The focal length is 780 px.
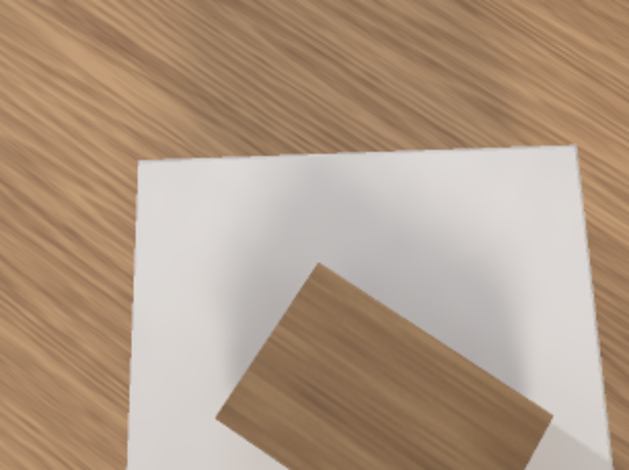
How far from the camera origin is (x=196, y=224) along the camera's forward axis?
168 mm

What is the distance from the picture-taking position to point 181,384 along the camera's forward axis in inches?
6.44

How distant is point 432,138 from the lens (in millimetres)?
223

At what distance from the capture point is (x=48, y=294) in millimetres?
222

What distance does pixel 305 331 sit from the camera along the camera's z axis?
0.144 m

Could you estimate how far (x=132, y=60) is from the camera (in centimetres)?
23.1

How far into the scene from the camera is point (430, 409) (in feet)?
0.461

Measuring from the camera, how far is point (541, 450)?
0.158m

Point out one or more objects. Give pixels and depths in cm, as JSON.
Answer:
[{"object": "box", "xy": [445, 271], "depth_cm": 16.4}, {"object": "block", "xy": [387, 421], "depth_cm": 14.1}]

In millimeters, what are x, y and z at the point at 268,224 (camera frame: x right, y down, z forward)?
(-10, -2, 167)
